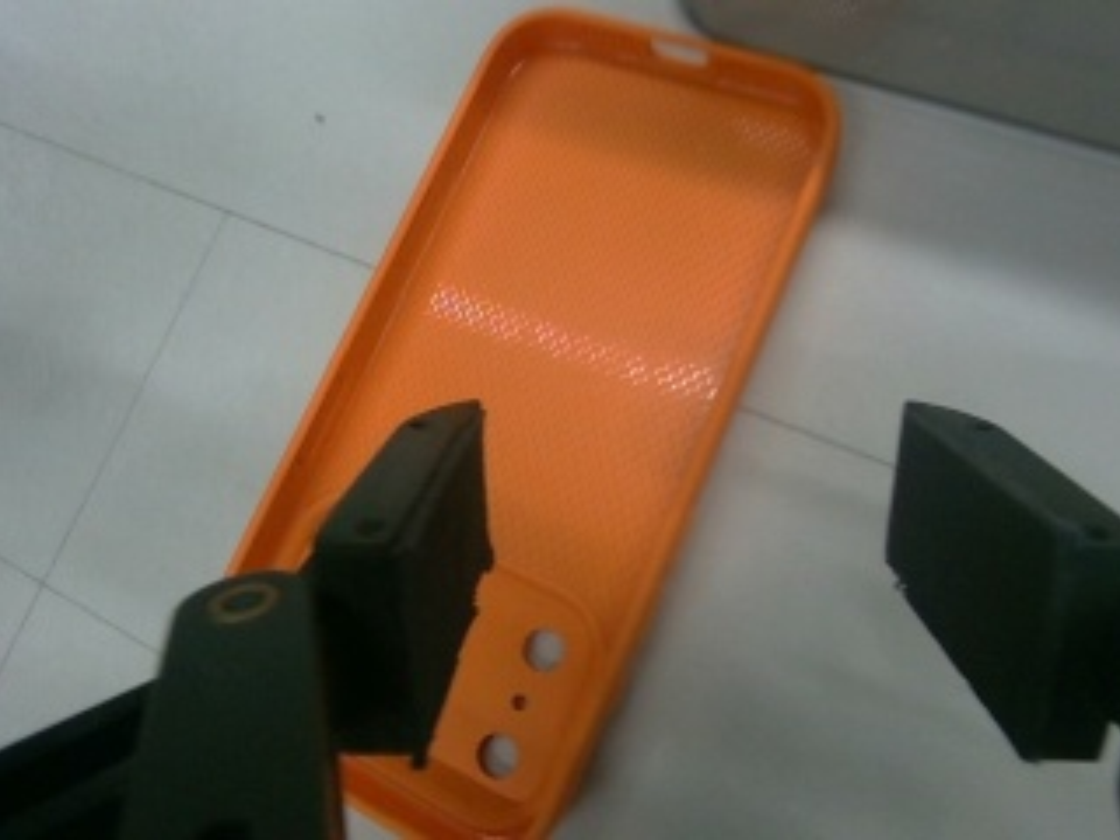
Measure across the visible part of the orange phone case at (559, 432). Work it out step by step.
Actual size: about 7.6 cm
Edge pixels: (344, 336), (696, 493)
Apparent size = sqrt((696 - 344)^2 + (493 - 336)^2) = 385 px
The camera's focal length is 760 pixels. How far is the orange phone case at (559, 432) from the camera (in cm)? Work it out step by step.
Distance from the camera = focal length * actual size / apparent size = 760 * 7.6 / 385 = 15.0 cm
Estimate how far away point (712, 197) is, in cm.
14.8
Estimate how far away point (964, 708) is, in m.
0.124
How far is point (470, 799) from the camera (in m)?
0.137
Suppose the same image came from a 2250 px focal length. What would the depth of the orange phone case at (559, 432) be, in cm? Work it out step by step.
Distance from the camera = focal length * actual size / apparent size = 2250 * 7.6 / 385 = 44.4 cm
